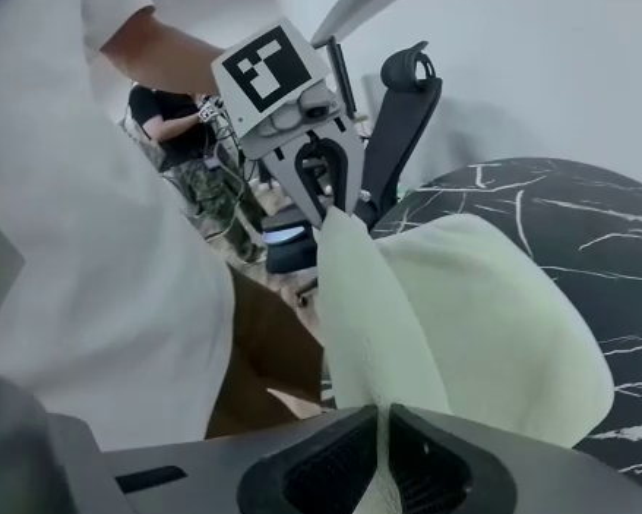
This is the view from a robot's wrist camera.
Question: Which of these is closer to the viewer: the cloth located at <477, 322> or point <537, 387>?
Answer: Point <537, 387>.

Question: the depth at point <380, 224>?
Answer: Maybe 35.4 cm.

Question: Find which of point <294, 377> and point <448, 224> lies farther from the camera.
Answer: Probably point <294, 377>.

